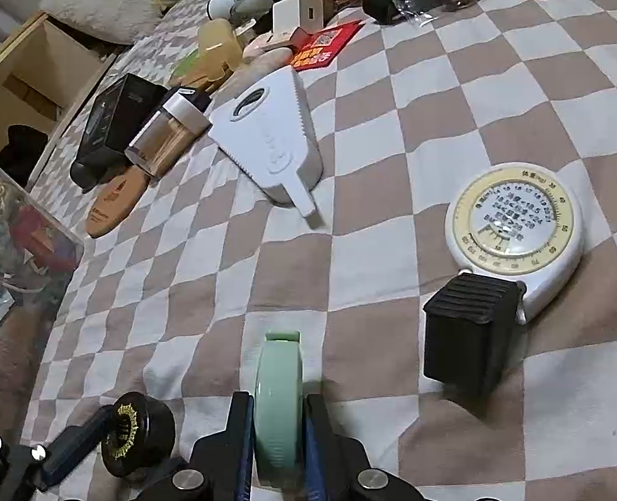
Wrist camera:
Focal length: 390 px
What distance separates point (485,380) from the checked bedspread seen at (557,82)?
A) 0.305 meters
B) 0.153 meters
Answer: B
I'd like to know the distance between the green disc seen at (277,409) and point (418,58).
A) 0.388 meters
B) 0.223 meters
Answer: B
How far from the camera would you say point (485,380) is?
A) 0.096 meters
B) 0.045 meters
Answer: A
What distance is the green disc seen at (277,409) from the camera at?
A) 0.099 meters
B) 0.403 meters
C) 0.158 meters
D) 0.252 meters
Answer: A
